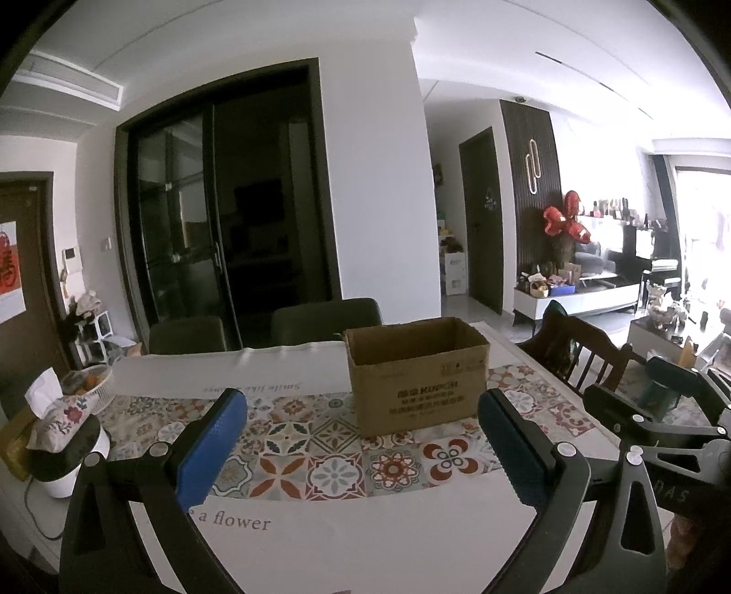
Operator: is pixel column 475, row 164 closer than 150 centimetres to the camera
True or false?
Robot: False.
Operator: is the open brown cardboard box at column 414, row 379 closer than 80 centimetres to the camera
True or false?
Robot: True.
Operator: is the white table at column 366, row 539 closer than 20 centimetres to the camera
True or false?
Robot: False.
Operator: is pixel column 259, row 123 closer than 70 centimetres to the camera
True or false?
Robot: False.
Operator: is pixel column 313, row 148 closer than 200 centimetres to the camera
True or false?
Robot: True.
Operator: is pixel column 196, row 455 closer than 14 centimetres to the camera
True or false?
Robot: True.
